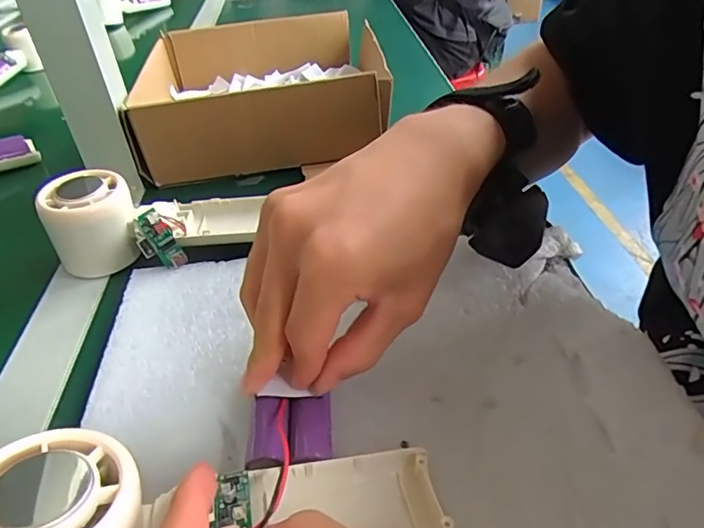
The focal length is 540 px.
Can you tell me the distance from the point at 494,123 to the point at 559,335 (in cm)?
11.3

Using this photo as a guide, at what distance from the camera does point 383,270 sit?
0.198m

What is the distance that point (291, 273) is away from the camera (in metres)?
0.205

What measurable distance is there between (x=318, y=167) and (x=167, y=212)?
0.447ft

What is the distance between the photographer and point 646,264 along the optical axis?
1.455 m

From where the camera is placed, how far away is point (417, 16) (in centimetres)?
130.2

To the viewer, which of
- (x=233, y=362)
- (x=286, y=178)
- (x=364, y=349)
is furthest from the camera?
(x=286, y=178)

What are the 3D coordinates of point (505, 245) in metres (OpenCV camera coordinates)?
(0.079, -0.009, 0.278)

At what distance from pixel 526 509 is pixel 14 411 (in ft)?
0.830

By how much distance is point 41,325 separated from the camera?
0.330 metres

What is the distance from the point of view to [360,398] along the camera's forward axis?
0.263 metres

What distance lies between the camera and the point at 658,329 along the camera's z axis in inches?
13.55

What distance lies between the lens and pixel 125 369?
11.06 inches

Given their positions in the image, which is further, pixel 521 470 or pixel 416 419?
pixel 416 419

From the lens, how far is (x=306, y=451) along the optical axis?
225mm

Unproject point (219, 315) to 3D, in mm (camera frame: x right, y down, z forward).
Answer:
(-77, 30, 310)

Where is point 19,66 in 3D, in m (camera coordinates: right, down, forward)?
(-0.462, -0.274, 0.725)

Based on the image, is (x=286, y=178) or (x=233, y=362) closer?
(x=233, y=362)

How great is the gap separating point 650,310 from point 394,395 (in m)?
0.207

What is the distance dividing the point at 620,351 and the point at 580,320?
0.025m

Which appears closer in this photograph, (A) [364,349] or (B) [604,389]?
(A) [364,349]

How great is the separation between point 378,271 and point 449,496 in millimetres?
99

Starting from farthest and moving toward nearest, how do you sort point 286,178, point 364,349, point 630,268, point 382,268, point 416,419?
point 630,268, point 286,178, point 416,419, point 364,349, point 382,268
